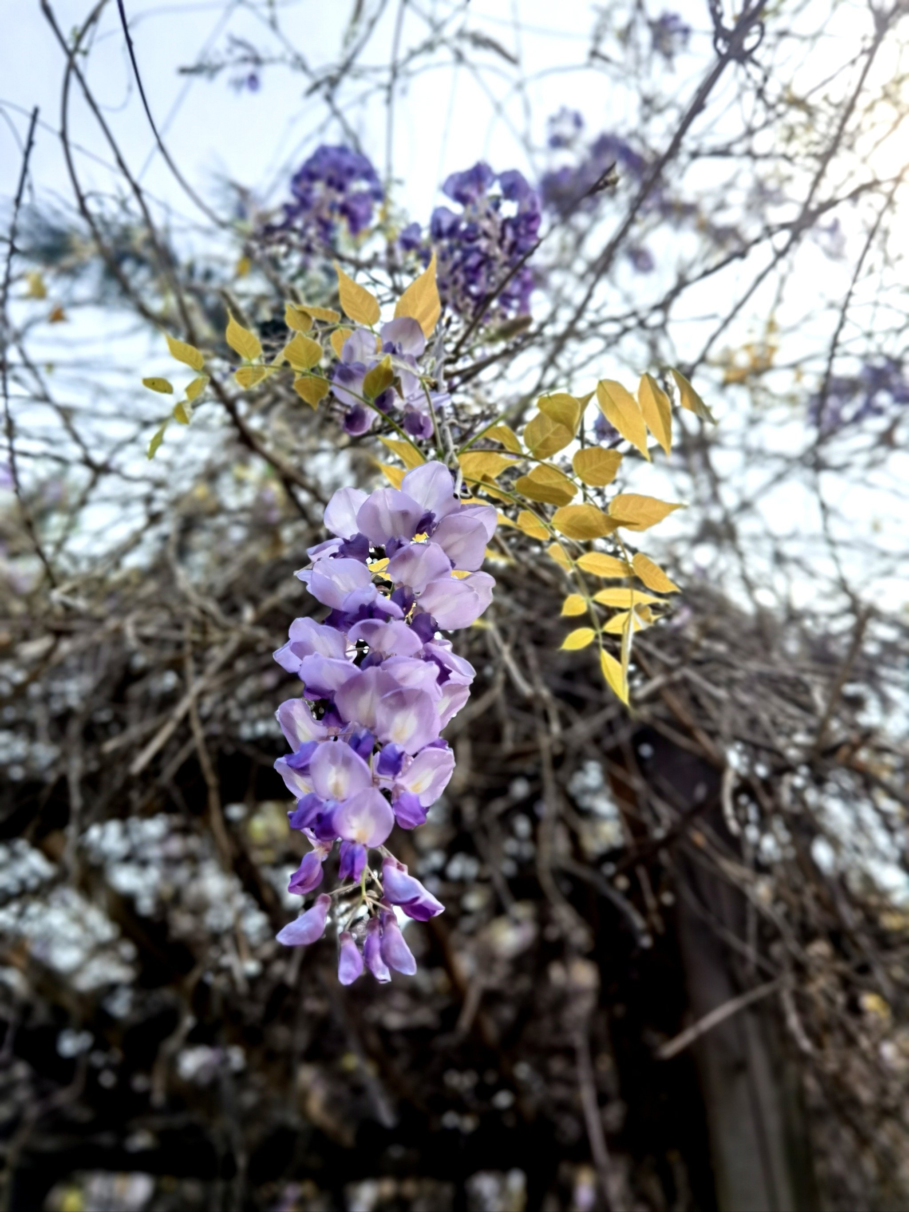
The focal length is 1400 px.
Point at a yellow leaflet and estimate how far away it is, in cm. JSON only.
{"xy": [422, 299], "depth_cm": 45.7}
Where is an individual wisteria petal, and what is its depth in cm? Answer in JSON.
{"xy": [458, 599], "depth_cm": 40.1}
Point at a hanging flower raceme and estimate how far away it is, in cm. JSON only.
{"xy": [377, 700], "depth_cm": 37.8}
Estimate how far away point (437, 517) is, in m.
0.41
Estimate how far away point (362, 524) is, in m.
0.41
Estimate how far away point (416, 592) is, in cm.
40.3
